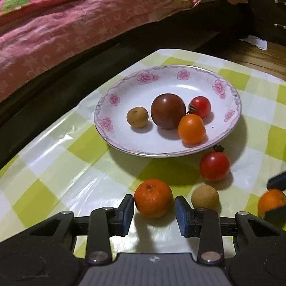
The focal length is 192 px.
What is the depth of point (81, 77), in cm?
30.4
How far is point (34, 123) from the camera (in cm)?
26.1
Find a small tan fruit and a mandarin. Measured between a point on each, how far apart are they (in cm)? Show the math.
Small tan fruit: pixel (137, 116), depth ≈ 22.1 cm
Mandarin: pixel (153, 198), depth ≈ 15.3 cm
Difference in the image plane ≈ 8.2 cm
Depth difference = 22.1 - 15.3 = 6.8 cm
Straight-line distance = √(difference in the image plane² + depth difference²) = √(8.2² + 6.8²) = 10.7 cm
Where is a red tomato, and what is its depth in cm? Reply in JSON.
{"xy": [200, 106], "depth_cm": 21.5}
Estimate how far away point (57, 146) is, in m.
0.242
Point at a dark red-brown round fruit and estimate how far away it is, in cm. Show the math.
Location: (168, 111)
Edge pixels: (168, 93), (168, 130)
Size in pixels = 130 - 93 = 37 px
True size ≈ 4.2 cm
Depth = focal length × true size / size in pixels = 192 × 4.2 / 37 = 21.8 cm
